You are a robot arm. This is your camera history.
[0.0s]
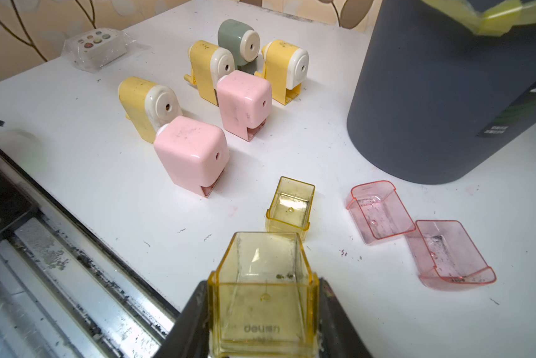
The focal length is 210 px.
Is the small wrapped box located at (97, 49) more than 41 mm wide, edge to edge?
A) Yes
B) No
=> A
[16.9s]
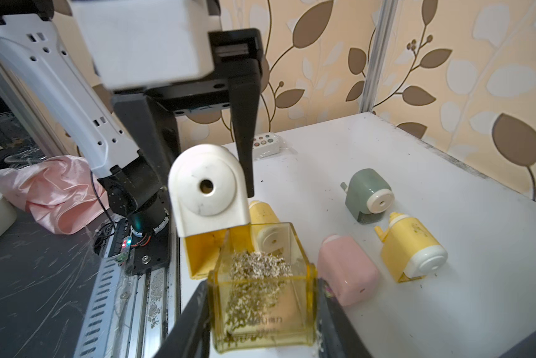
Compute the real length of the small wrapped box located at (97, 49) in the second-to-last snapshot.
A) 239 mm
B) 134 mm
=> B
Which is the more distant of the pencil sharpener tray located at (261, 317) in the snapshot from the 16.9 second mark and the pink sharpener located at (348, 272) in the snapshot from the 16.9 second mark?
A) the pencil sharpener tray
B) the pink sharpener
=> B
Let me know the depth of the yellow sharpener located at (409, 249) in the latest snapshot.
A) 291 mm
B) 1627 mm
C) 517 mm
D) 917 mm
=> A
